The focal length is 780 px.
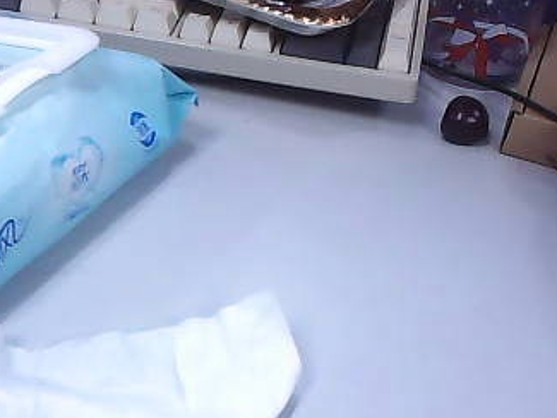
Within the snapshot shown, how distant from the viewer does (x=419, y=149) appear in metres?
0.46

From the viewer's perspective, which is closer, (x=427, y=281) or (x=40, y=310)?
(x=40, y=310)

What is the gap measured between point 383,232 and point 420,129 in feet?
0.40

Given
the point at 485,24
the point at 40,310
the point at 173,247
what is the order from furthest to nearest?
the point at 485,24 > the point at 173,247 > the point at 40,310

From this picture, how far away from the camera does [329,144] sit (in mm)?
454

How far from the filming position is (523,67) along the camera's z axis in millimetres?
532

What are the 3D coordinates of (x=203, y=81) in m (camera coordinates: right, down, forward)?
(-0.048, -0.081, 0.498)

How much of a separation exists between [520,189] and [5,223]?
10.96 inches

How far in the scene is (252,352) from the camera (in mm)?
301

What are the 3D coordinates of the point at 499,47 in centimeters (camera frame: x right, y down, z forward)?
(14.6, -10.7, 52.8)

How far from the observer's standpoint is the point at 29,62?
339 mm

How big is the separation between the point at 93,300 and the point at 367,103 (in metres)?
0.25

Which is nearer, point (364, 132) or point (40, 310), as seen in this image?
point (40, 310)

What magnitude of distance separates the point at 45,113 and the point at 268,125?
0.537 feet

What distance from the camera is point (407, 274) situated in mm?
360

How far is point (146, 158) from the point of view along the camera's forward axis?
1.279ft

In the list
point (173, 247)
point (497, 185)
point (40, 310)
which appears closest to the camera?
point (40, 310)

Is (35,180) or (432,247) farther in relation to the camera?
(432,247)

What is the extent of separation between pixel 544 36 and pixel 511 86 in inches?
2.70

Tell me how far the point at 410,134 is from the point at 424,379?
0.21m

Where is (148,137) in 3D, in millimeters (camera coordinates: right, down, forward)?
(-64, -35, 387)

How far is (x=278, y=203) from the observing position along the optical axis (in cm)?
39.7

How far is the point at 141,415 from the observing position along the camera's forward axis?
0.866ft
